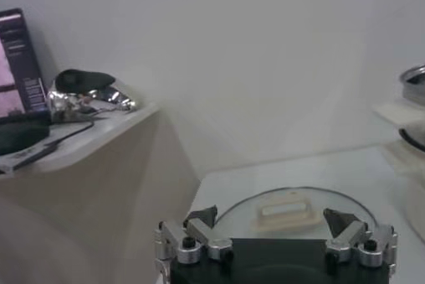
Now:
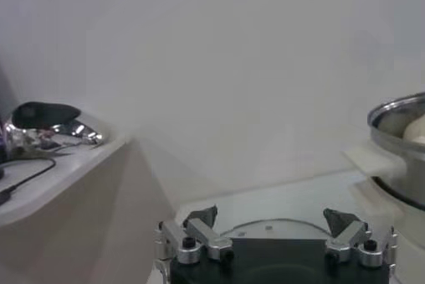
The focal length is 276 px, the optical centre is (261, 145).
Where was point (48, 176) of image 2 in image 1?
[88, 134]
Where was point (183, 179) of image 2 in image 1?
[210, 149]
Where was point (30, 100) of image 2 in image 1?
[70, 67]
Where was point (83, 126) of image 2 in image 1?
[118, 92]
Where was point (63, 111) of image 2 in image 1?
[99, 78]
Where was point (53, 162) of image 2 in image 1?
[91, 123]
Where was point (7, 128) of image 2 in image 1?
[51, 95]
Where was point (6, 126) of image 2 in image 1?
[49, 93]
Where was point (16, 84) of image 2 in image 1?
[58, 53]
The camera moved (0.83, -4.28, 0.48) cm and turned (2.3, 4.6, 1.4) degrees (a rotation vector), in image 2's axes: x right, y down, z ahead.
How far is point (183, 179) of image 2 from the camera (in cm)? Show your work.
Match in image 1: (210, 149)
Lens distortion: small
With the camera's turn undone = (210, 149) rotated by (-2.3, -4.6, -1.4) degrees = (187, 162)
Parallax in y = 162 - 179 = -17 px
Pixels from centre = 162 - 145 = 17 px
Depth = (focal length * move down - pixels from centre * move ahead) / parallax = (276 * (-4.28) - 17 * 0.48) / (-17) = (-1181.28 - 8.16) / (-17) = -1189.44 / (-17) = 70.0 cm
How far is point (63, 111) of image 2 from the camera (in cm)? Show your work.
Match in image 1: (99, 78)
Lens distortion: small
With the camera's turn undone = (99, 78) rotated by (-2.3, -4.6, -1.4) degrees = (68, 91)
Parallax in y = 91 - 111 = -20 px
Pixels from centre = 91 - 145 = -54 px
Depth = (focal length * move down - pixels from centre * move ahead) / parallax = (276 * (-4.28) - (-54) * 0.48) / (-20) = (-1181.28 - (-25.92)) / (-20) = -1155.36 / (-20) = 57.8 cm
